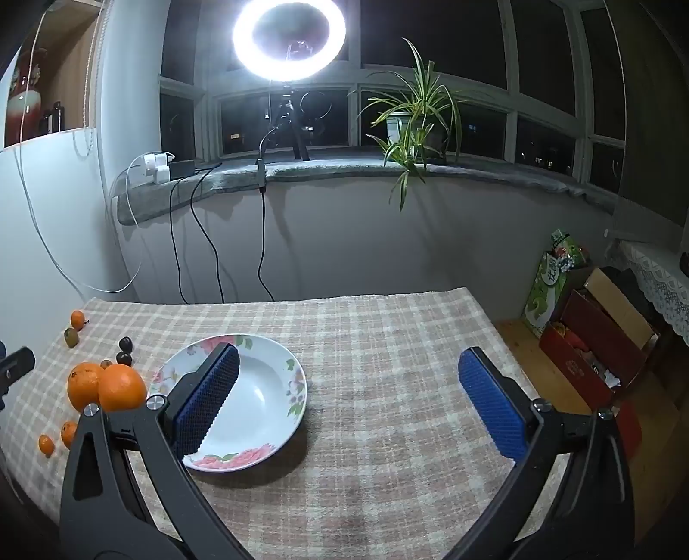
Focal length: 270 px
Prompt: Given the surface at x=345, y=384 and the surface at x=426, y=334, return the one closer to the camera.
Response: the surface at x=345, y=384

Prompt: i need the depth for the surface at x=377, y=336
(in centimeters) No need to be exact. Don't use digits.
Response: thirty-five centimetres

Prompt: am i right that the surface at x=572, y=332 is further from camera than the surface at x=342, y=463
Write 1 for yes and 0 for no.
Response: 1

Prompt: What's the range from the camera to the surface at x=161, y=180 (centimeters)? No need to be exact. Don't use digits.
Response: forty-seven centimetres

Prompt: Say how far the surface at x=426, y=334 is from the surface at x=345, y=384. (in centimeters) No need to be exact. Don't use digits.
Response: fourteen centimetres

Prompt: The surface at x=159, y=264 is less than 110 centimetres from camera, true? Write 1 for yes and 0 for no.
Response: 1

Prompt: Measure how far the surface at x=342, y=463 and the surface at x=159, y=264 are from each other. (in centimeters) No need to be exact. Don't use digits.
Response: sixty-four centimetres

